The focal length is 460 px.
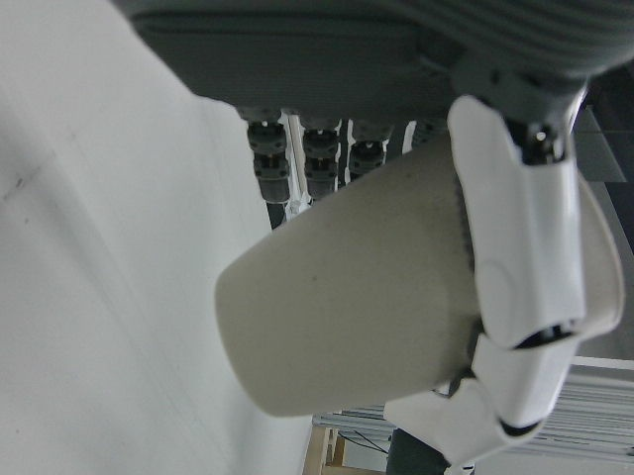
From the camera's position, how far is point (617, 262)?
0.338 ft

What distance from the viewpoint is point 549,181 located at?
73mm

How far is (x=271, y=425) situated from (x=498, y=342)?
953 millimetres

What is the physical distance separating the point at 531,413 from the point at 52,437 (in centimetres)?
36.7

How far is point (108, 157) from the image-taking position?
38.9cm

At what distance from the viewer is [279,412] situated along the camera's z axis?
0.134m

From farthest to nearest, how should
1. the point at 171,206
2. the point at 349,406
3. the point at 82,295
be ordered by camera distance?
the point at 171,206
the point at 82,295
the point at 349,406

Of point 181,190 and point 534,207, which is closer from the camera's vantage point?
point 534,207

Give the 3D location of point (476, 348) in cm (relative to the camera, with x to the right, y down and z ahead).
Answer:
(3.3, 2.4, 9.6)

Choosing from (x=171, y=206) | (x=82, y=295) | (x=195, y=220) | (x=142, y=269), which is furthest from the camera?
(x=195, y=220)

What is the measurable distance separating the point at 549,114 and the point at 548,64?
0.039 feet

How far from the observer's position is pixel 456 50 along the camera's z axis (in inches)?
2.89

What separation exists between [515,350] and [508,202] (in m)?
0.029

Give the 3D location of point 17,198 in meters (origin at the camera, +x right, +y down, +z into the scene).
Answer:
(-0.198, -0.024, 0.300)

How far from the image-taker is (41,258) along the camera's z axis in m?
0.323

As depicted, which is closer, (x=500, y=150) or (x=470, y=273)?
(x=500, y=150)

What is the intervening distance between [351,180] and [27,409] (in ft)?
0.929

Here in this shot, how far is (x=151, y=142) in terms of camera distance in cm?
45.2

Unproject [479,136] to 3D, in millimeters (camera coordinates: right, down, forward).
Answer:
(27, -17, 77)

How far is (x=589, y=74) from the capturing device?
0.210ft

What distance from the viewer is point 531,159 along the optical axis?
73 mm

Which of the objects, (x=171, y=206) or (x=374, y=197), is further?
(x=171, y=206)

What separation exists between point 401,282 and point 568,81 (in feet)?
0.191
